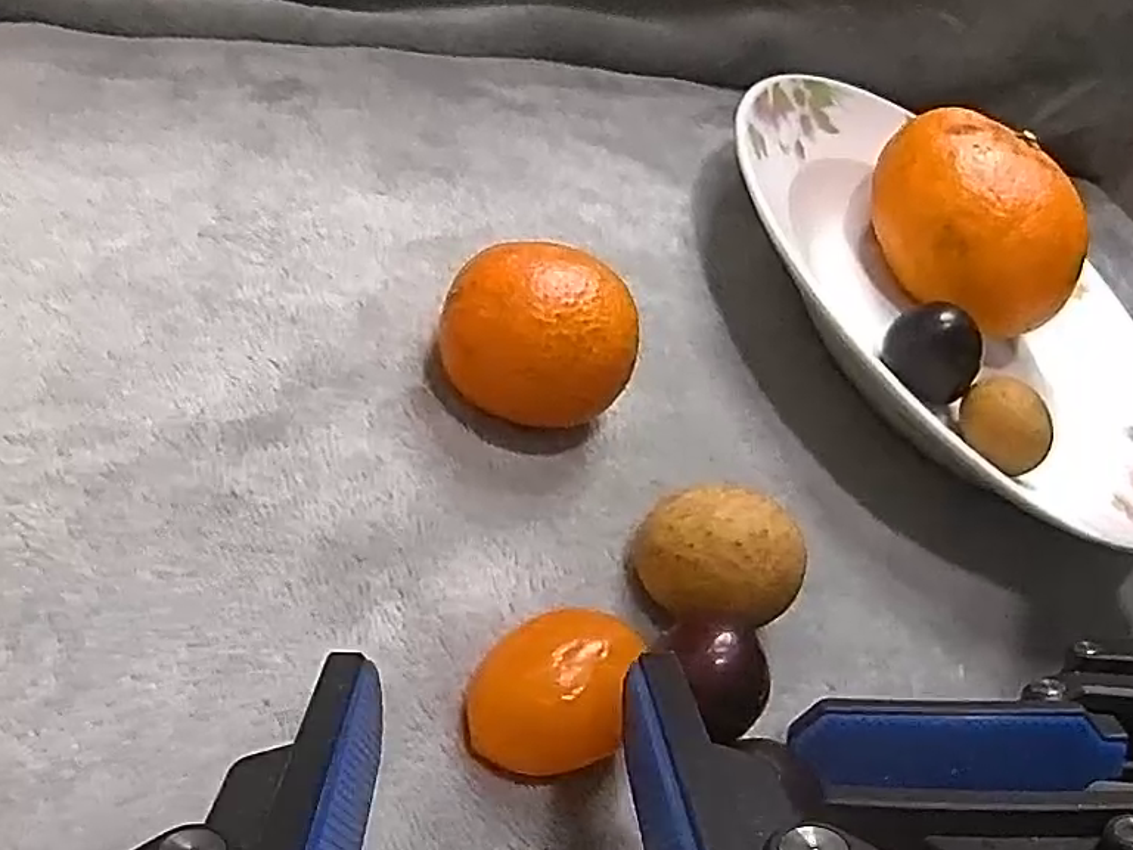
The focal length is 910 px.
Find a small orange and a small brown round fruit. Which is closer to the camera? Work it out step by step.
Small orange: at (533, 320), depth ≈ 15.3 cm
Small brown round fruit: at (1000, 413), depth ≈ 21.0 cm
Comparison: 15.3 < 21.0
Answer: small orange
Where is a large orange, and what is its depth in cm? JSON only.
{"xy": [975, 220], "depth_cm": 22.1}
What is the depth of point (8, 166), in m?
0.162
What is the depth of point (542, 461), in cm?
17.0
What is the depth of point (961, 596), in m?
0.191
